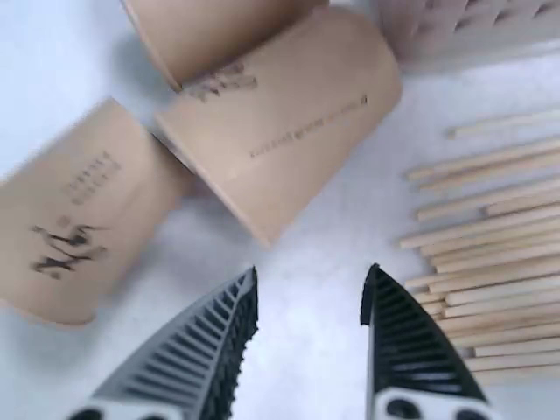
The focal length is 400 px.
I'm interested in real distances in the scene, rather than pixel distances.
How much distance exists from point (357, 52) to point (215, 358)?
11.2 cm

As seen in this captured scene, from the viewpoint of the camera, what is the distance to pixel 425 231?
6.88 inches

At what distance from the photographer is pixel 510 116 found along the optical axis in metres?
0.173

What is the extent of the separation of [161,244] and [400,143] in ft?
0.399

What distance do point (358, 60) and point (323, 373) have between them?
133 millimetres

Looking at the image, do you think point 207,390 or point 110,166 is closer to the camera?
point 207,390

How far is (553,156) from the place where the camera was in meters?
0.168

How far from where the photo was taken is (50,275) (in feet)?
0.469

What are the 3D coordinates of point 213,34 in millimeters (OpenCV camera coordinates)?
(-23, -66, 156)

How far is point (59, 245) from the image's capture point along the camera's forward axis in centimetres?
14.2

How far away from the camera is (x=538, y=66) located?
0.570ft

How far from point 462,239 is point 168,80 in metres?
0.140

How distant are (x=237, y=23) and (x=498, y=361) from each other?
169 mm

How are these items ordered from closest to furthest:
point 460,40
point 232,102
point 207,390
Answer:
point 207,390, point 232,102, point 460,40

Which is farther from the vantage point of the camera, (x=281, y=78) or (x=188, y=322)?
(x=281, y=78)

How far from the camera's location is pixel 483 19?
15.3 centimetres

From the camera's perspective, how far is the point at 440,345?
9.3cm

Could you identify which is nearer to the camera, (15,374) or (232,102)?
(232,102)

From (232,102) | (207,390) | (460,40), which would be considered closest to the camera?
(207,390)

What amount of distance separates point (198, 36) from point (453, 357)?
0.136 meters

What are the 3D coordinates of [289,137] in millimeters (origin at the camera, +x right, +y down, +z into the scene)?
(6, -23, 137)

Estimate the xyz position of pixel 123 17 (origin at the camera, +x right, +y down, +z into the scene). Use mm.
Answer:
(-76, -96, 206)

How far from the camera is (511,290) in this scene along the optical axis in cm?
15.9
